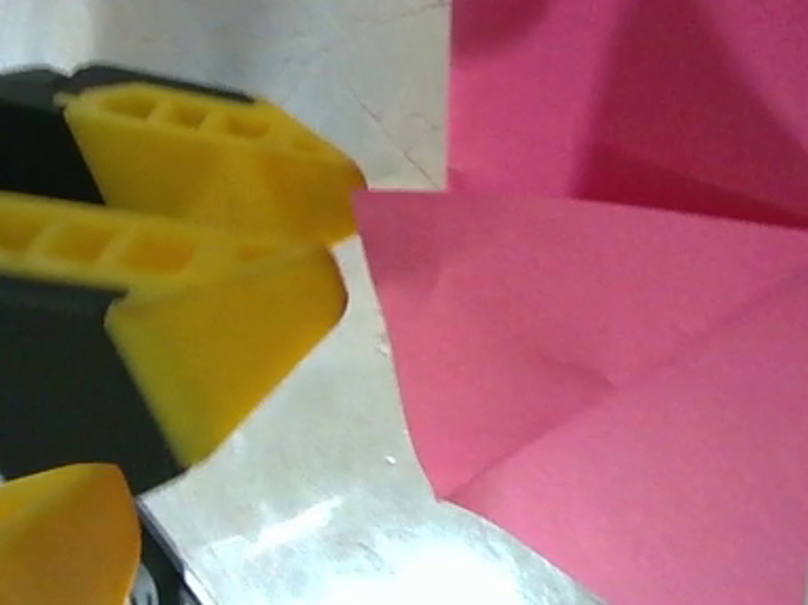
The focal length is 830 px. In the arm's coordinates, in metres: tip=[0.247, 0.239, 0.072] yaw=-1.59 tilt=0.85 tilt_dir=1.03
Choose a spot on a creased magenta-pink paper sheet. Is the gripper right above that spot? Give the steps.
Creased magenta-pink paper sheet: pixel (618, 305)
Going straight down, the gripper lands at: (801, 383)
Gap right in the picture ~ -0.037 m
Gap up in the picture ~ 0.008 m
Picture right, in the arm's axes = (cos(yaw), sin(yaw)) = (cos(-1.59), sin(-1.59)) = (-0.019, -1.000)
Picture up, in the arm's axes = (-sin(yaw), cos(yaw)) = (1.000, -0.019)
Move = gap right * picture right + gap up * picture up = -0.037 * (-0.019, -1.000) + 0.008 * (1.000, -0.019) = (0.009, 0.037) m
Target = tip + move = (0.247, 0.239) + (0.009, 0.037) = (0.256, 0.276) m
Distance to move = sqrt(0.009**2 + 0.037**2) = 0.038 m
Lined up (within 0.02 m)? 0.038 >= 0.02, so no
